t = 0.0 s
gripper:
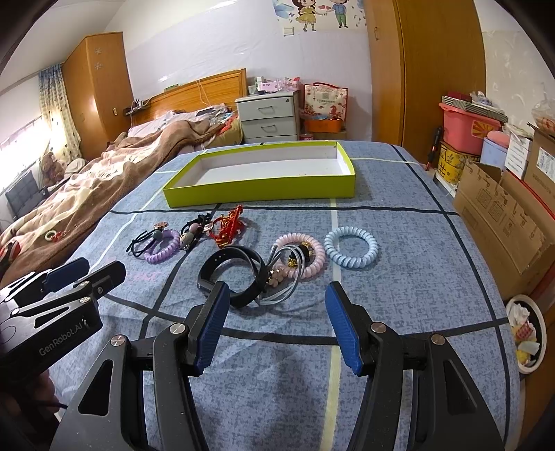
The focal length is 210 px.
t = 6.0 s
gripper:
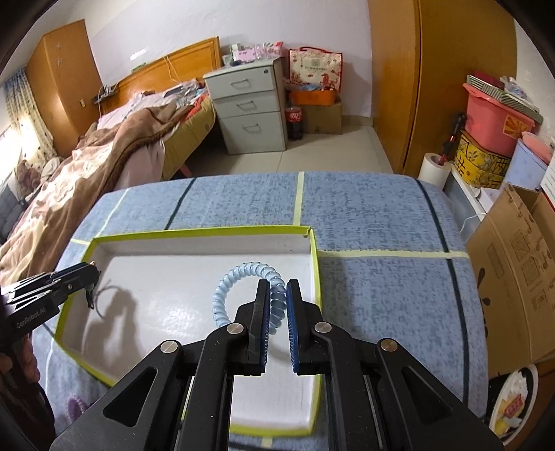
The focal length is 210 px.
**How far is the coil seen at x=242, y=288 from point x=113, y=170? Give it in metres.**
0.682 m.

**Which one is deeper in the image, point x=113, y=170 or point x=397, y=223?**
Point x=113, y=170.

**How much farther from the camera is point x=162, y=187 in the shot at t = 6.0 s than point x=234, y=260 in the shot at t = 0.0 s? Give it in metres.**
0.091 m.

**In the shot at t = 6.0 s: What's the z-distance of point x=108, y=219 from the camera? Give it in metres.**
0.281 m.

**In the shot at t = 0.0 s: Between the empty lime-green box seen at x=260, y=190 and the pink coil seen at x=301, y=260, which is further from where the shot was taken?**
The empty lime-green box.

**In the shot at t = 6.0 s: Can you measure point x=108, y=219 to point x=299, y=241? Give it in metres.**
0.325 m.

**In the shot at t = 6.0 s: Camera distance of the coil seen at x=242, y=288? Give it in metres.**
0.177 m.

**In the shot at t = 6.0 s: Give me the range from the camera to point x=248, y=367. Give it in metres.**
0.059 m.

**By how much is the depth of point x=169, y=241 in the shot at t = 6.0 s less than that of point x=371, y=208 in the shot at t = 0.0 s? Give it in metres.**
0.048 m.

